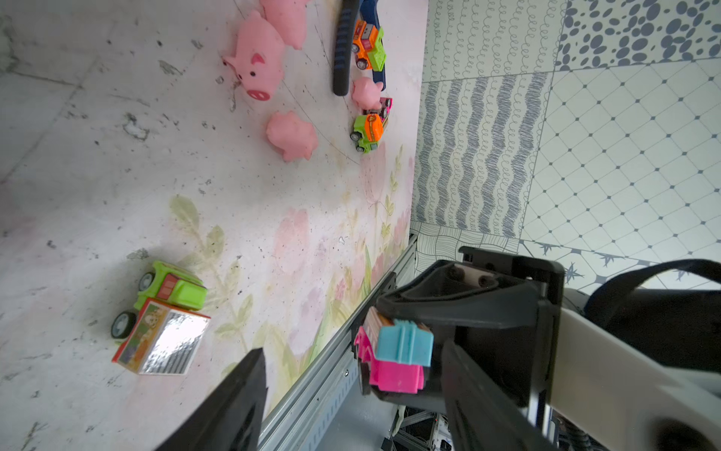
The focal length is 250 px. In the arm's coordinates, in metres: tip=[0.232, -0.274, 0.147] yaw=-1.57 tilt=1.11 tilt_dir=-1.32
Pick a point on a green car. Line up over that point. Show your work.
Green car: at (169, 284)
Where the gripper would land: (188, 293)
Offset right in the image: about -0.005 m
Offset up in the image: about 0.006 m
Image right, in the arm's axes = (cos(yaw), sin(yaw)) = (cos(-1.57), sin(-1.57)) = (0.001, -1.000)
Image up, in the arm's axes = (-sin(yaw), cos(yaw)) = (1.000, 0.001)
Move = offset right * image right + offset up * image up = -0.005 * (0.001, -1.000) + 0.006 * (1.000, 0.001) = (0.006, 0.005) m
New position = tip + move = (0.232, -0.274) + (0.006, 0.005) = (0.238, -0.269) m
Distance to move = sqrt(0.006^2 + 0.005^2) = 0.008 m
Lined up to begin with (within 0.02 m)? 0.008 < 0.02, so yes
